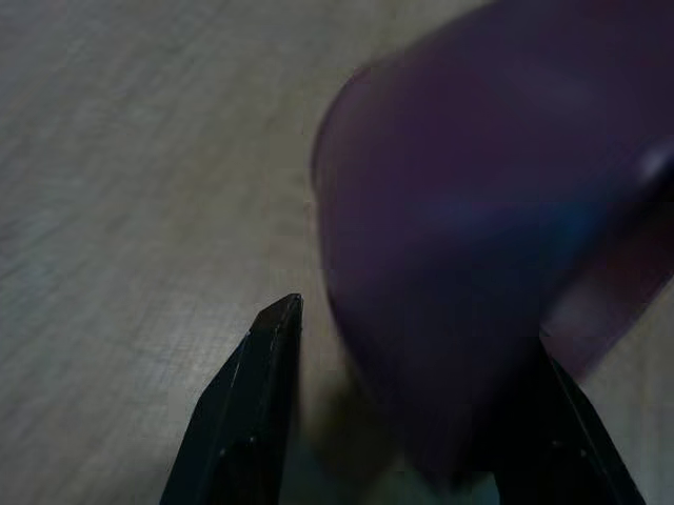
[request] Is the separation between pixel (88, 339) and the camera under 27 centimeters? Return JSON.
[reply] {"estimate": true}
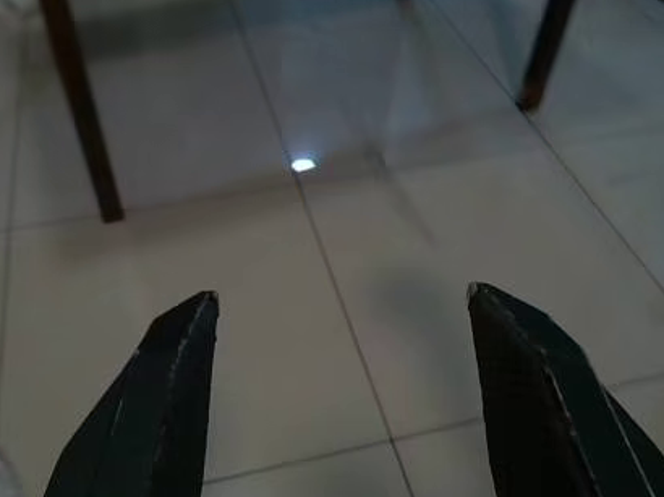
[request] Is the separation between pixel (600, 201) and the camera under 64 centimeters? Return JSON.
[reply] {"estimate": false}
